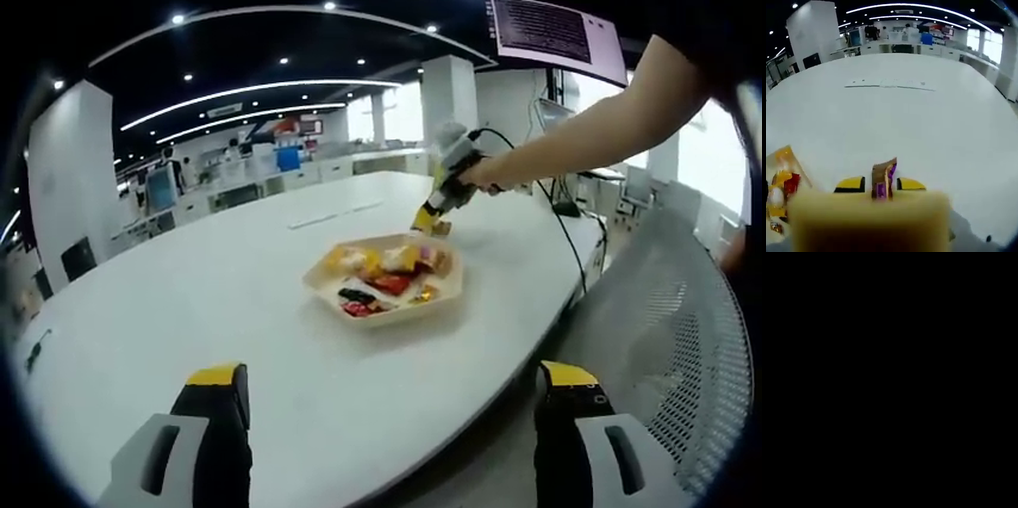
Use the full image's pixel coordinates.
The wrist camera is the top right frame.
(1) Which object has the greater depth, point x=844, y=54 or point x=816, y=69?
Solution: point x=844, y=54
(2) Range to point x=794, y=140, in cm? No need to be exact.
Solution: 18 cm
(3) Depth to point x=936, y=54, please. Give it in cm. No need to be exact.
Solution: 161 cm
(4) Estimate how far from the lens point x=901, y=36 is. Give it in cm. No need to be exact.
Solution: 157 cm
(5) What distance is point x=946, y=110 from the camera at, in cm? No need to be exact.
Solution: 24 cm
